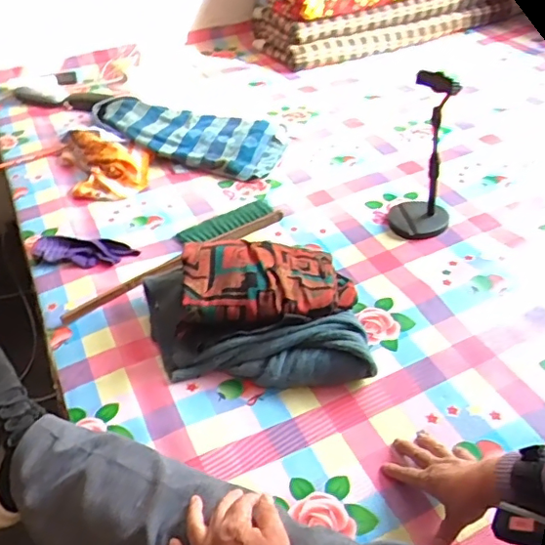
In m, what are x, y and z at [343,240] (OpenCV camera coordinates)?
(0.138, -0.062, 1.076)

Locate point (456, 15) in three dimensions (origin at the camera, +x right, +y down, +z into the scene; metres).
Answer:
(0.577, -0.807, 1.725)

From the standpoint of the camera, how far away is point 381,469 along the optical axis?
73.6 centimetres

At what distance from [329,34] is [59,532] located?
1434 mm

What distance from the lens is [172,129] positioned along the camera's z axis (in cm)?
136.6

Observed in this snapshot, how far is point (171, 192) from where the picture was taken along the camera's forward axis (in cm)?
124.5

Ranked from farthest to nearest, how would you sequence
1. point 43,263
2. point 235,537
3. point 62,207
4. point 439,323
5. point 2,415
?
point 62,207 → point 43,263 → point 439,323 → point 2,415 → point 235,537

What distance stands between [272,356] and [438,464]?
278 mm

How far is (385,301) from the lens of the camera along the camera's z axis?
37.54 inches

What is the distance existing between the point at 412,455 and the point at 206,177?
30.73 inches

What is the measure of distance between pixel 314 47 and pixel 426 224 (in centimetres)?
77.7

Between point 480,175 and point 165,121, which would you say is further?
point 165,121

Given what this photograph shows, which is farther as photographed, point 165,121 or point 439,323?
point 165,121

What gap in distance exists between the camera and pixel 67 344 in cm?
91.3

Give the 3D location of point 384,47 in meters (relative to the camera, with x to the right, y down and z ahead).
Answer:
(0.339, -0.682, 1.667)

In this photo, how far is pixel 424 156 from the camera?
4.216 ft

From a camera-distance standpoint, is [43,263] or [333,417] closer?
[333,417]

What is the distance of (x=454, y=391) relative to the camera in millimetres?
825

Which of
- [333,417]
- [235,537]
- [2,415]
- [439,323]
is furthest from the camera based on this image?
[439,323]

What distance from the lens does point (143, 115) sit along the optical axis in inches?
54.08

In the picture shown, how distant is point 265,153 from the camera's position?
51.17 inches

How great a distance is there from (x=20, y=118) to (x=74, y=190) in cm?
43.3

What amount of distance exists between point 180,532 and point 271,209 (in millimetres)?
720
